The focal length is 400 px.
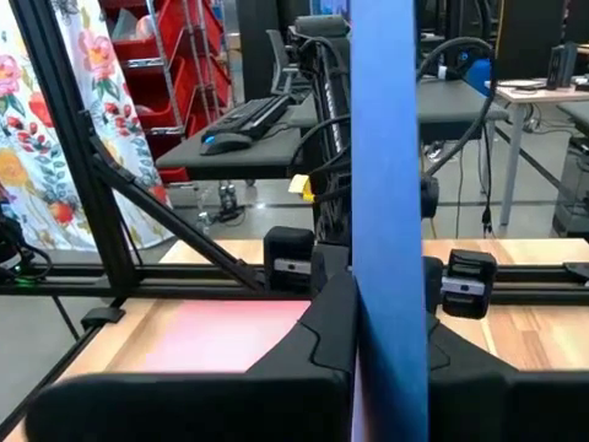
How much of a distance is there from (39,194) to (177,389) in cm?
277.2

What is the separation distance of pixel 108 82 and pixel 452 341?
7.699 ft

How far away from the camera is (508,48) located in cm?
329.7

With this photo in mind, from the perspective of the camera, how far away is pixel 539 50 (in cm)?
327.9

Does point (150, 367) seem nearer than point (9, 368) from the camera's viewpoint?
Yes

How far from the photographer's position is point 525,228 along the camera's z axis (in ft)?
7.43

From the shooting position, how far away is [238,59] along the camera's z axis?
15.469 ft

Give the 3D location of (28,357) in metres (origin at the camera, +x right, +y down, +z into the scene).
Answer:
(-1.102, 0.570, 1.717)

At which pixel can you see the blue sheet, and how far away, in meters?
(390, 283), 0.074 meters

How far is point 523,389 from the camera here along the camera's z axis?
3.4 cm

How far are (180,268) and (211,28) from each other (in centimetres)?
242.9

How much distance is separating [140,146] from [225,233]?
70.7cm

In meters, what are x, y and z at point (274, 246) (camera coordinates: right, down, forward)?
(-0.017, 0.021, 0.342)

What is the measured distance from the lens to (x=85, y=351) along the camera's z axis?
0.56 m

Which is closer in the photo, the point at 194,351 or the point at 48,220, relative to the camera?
the point at 194,351

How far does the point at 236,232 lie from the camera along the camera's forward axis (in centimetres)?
254.3

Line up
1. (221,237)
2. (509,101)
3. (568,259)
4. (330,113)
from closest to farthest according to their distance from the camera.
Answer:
(330,113)
(568,259)
(509,101)
(221,237)

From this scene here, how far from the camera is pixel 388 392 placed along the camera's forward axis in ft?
0.22
